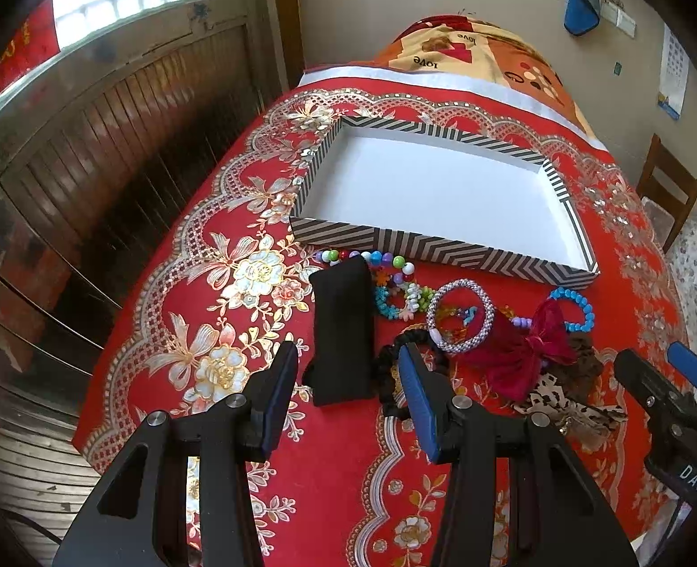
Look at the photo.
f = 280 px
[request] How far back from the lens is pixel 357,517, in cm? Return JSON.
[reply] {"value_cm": 15}
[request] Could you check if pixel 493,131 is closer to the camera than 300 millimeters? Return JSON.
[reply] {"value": false}
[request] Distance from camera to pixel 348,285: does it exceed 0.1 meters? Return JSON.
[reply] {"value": true}
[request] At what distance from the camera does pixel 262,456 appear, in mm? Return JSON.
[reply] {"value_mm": 64}
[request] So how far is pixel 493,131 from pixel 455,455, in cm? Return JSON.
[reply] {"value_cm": 50}
